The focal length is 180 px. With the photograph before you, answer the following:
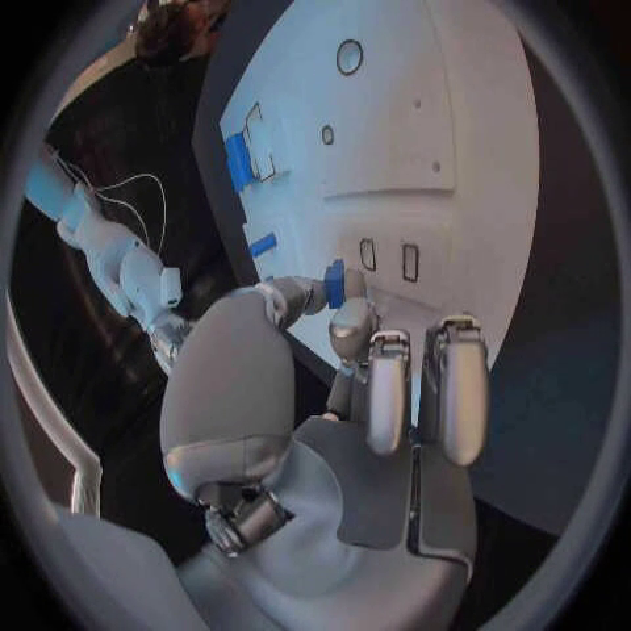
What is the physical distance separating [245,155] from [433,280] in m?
0.245

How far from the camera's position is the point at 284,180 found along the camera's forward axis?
0.597ft

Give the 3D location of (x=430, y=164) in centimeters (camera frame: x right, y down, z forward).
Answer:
(6.5, -7.0, 7.6)

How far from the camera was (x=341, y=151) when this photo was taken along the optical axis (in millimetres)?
113

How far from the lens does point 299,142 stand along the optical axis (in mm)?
138

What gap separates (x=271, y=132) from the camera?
14.2 centimetres

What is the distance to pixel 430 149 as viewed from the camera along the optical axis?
0.072m

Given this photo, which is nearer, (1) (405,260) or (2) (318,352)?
(1) (405,260)

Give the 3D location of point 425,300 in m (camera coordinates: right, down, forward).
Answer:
(0.082, -0.009, 0.120)

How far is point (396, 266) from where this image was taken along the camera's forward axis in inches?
5.00

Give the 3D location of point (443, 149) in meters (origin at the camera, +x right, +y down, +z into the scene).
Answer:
(0.070, -0.074, 0.067)

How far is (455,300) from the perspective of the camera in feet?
0.344

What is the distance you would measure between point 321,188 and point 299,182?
0.038 metres

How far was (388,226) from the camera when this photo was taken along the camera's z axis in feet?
0.386

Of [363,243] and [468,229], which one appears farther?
[363,243]

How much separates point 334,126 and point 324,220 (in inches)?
2.86

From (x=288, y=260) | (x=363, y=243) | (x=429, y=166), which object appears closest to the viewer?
(x=429, y=166)

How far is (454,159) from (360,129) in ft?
0.207

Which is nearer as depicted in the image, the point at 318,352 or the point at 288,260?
the point at 288,260

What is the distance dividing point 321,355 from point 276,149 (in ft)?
0.903

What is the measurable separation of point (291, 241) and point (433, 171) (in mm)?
174

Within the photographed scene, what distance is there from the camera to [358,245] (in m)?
0.146

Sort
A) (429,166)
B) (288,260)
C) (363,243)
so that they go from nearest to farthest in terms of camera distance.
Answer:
(429,166), (363,243), (288,260)
